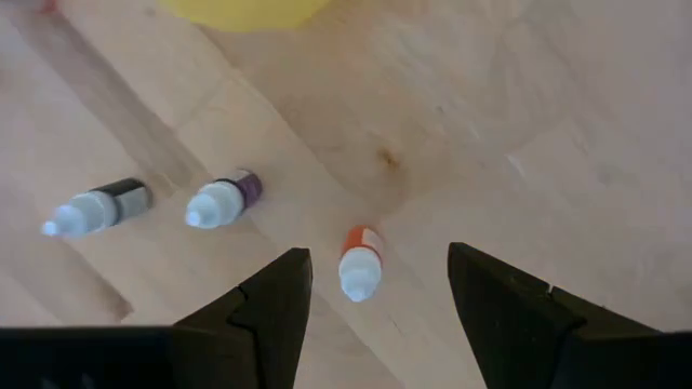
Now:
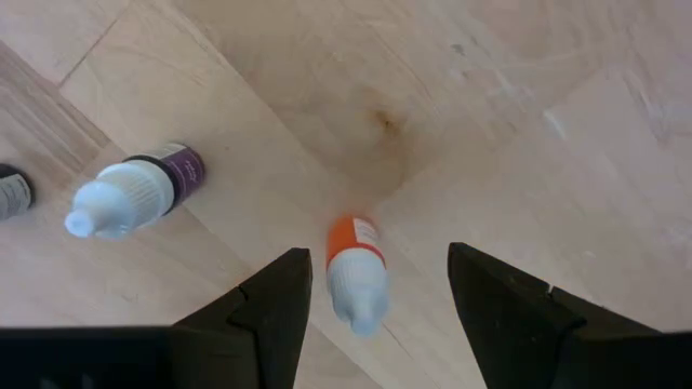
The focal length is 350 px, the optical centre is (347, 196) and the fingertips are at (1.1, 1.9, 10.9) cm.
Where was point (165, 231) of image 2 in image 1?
[233, 231]
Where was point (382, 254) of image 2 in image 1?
[379, 255]
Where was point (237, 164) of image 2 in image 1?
[285, 185]
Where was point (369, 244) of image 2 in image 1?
[371, 245]
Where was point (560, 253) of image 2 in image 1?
[527, 265]
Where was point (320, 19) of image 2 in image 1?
[344, 90]
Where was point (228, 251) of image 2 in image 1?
[274, 248]
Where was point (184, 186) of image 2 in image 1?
[249, 200]
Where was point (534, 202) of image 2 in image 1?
[503, 223]
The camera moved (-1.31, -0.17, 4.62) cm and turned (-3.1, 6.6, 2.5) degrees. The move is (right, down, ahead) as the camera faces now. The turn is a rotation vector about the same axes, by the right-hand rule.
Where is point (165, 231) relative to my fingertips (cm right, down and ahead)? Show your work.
Match in image 1: (233, 231)
Lens distortion: small
Without the rotation = (233, 231) rotated by (3.1, -6.6, -2.5) degrees = (188, 219)
Parallax in x = 188 - 165 = 23 px
Pixels from centre = 188 - 347 = -159 px
Depth = (focal length × move right - pixels from centre × move ahead) / parallax = (350 × (-1.31) - (-159) × 4.62) / 23 = (-458.5 - (-734.58)) / 23 = 276.08 / 23 = 12.0 cm
Right of the camera = (x - centre x) × depth / focal length = (165 - 347) × 12.0 / 350 = -6.2 cm
Down from the camera = (y - centre y) × depth / focal length = (231 - 196) × 12.0 / 350 = 1.2 cm
Offset = (right, down, depth) - fingertips = (-6.2, 1.2, 12.0) - (1.1, 1.9, 10.9) = (-7.3, -0.7, 1.1) cm
If I closed now, would that point be between the fingertips? no
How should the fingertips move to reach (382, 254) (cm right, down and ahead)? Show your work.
Match in image 1: (379, 255)
Lens distortion: small
Without the rotation = (379, 255) rotated by (3.1, -6.6, -2.5) degrees = (341, 235)
Parallax in x = 341 - 382 = -41 px
Pixels from centre = 341 - 347 = -6 px
Depth = (focal length × move right - pixels from centre × move ahead) / parallax = (350 × (-1.31) - (-6) × 4.62) / (-41) = (-458.5 - (-27.72)) / (-41) = -430.78 / (-41) = 10.5 cm
Right of the camera = (x - centre x) × depth / focal length = (382 - 347) × 10.5 / 350 = 1.1 cm
Down from the camera = (y - centre y) × depth / focal length = (254 - 196) × 10.5 / 350 = 1.7 cm
Offset = (right, down, depth) - fingertips = (1.1, 1.7, 10.5) - (1.1, 1.9, 10.9) = (0.0, -0.2, -0.4) cm
If I closed now, would that point be between the fingertips? yes
